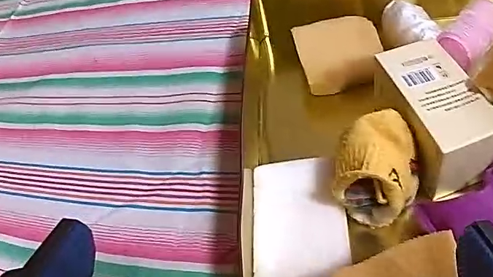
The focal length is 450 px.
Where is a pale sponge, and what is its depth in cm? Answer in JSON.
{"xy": [338, 53], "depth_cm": 33.5}
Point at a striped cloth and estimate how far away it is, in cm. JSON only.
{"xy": [71, 108], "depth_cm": 39.1}
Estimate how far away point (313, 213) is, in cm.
26.7
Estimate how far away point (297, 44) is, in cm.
34.4
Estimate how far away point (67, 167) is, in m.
0.34
